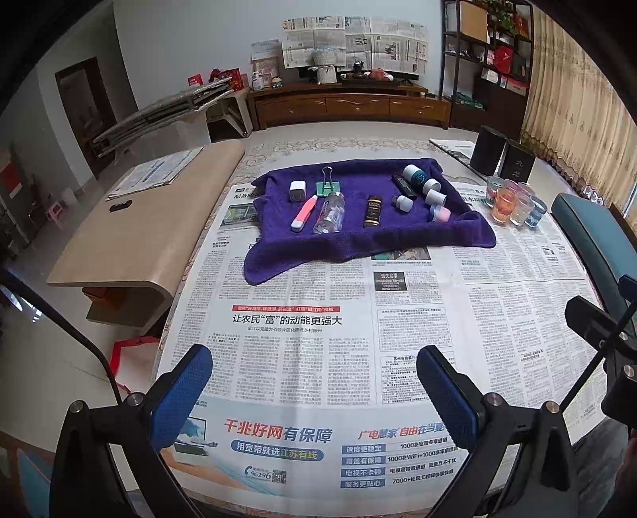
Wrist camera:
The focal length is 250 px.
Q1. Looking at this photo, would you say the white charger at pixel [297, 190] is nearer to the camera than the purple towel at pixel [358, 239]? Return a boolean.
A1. false

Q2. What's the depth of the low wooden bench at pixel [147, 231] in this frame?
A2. It's 35.4 cm away.

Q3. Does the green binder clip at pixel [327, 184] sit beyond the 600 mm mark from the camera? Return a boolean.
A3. false

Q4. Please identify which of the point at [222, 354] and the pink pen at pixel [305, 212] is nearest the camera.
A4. Closer: the point at [222, 354]

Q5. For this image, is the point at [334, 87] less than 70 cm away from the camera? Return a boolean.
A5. false

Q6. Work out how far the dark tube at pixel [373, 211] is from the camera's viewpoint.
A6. That's 36.7 cm.

